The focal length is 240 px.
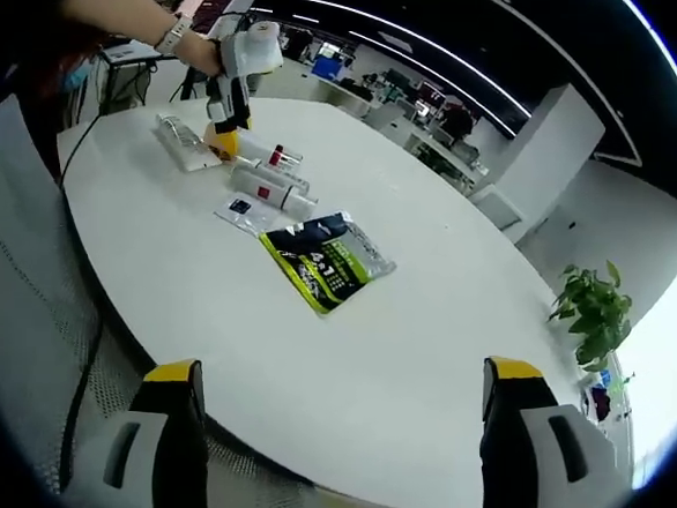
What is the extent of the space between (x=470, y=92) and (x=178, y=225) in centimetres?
570.6

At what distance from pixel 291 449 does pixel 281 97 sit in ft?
10.025

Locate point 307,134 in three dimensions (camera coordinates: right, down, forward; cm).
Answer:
(-8.1, -31.2, 57.9)

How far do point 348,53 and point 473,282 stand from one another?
20.694ft

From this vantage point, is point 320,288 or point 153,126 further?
point 153,126

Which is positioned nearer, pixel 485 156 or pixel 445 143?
pixel 445 143

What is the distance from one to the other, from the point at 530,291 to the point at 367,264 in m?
0.768

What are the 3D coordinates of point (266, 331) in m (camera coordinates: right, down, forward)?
(-0.063, 0.067, 0.197)

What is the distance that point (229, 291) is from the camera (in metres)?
0.205

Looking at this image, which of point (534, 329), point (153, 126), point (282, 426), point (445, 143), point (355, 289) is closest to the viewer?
point (282, 426)

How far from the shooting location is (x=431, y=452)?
0.558 feet

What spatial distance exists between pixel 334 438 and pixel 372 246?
0.864 ft

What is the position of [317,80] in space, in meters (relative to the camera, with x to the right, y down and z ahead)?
(-0.239, -1.867, 2.127)

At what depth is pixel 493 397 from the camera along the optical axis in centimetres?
6.8

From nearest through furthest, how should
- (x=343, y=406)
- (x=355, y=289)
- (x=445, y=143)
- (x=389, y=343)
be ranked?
(x=343, y=406) → (x=389, y=343) → (x=355, y=289) → (x=445, y=143)

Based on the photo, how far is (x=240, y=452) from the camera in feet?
0.386

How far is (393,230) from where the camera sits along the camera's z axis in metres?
0.428

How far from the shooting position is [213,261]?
21.7 cm

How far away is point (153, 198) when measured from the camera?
22.3 cm

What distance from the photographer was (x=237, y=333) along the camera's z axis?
0.183m

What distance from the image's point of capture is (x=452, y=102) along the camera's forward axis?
4.228 metres

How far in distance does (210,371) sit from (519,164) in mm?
2997

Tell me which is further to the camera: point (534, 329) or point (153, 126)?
point (534, 329)
